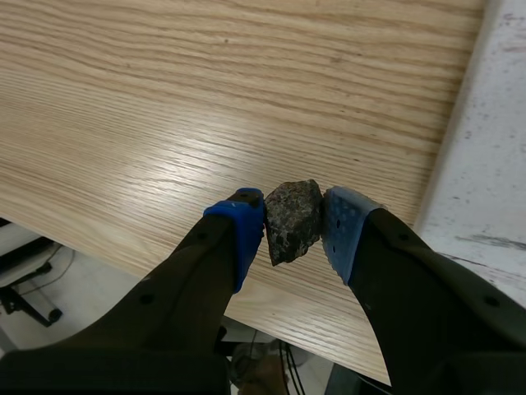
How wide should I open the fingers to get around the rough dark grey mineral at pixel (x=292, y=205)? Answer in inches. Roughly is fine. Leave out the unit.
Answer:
1
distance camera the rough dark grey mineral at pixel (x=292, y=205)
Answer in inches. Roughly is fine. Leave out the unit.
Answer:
5
